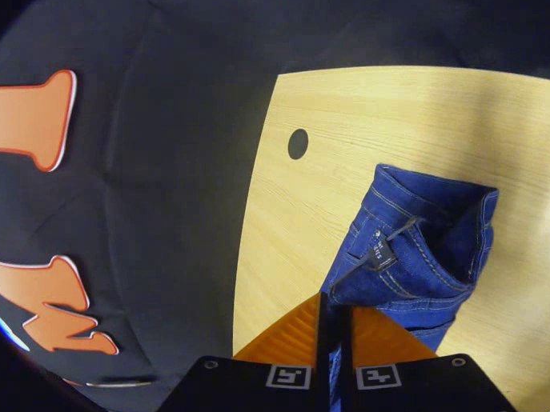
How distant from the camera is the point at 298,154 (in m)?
0.419

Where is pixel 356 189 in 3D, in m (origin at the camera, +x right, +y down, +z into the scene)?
(0.101, -0.023, 0.307)

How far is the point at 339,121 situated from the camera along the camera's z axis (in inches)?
13.27

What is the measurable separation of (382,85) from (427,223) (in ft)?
0.668

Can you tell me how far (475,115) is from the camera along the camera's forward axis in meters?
0.171

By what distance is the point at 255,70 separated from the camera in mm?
464

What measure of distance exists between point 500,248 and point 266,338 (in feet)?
0.671

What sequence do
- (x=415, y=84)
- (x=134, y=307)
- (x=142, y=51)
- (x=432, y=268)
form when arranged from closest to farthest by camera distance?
(x=432, y=268) < (x=415, y=84) < (x=142, y=51) < (x=134, y=307)

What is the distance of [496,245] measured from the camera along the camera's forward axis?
0.517 feet

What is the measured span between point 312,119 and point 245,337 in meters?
0.647

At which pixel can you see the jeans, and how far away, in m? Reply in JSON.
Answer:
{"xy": [411, 250], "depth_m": 0.111}

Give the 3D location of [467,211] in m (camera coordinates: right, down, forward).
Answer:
(0.164, 0.009, 0.177)

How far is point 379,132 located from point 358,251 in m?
0.168

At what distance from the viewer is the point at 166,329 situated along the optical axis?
1.842 ft

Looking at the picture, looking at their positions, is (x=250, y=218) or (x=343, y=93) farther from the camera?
(x=250, y=218)

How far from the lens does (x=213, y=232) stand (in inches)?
22.00

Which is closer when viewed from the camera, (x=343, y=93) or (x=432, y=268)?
(x=432, y=268)

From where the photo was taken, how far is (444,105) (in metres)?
0.200
